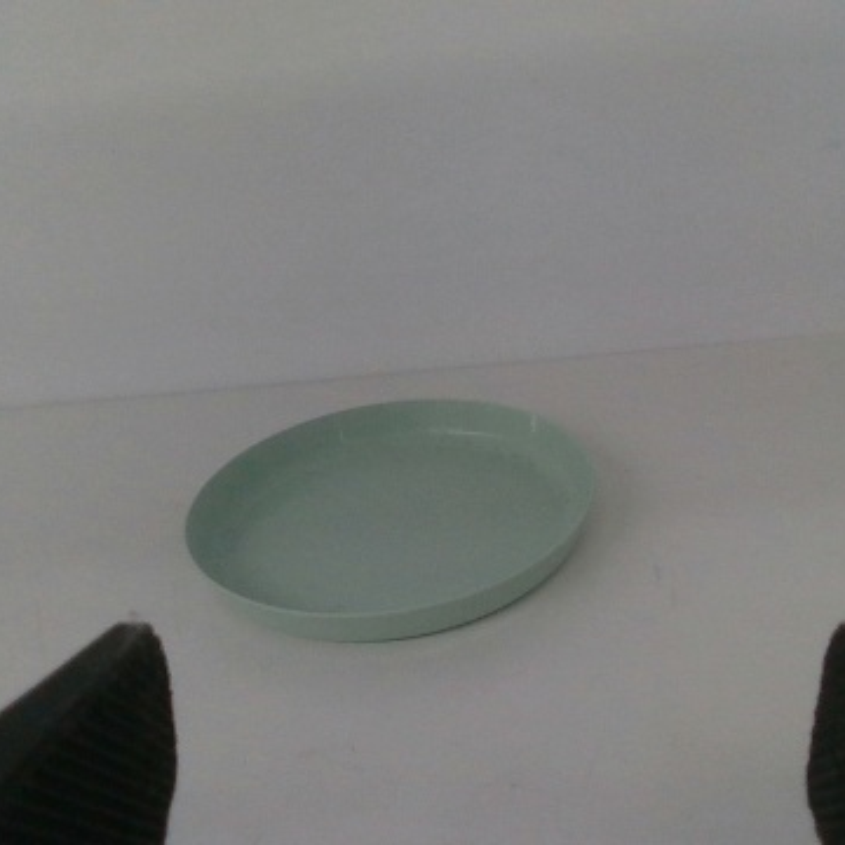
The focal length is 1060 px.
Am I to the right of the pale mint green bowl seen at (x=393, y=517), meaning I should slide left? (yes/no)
Yes
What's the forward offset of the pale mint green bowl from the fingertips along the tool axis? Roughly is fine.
Approx. 34 centimetres
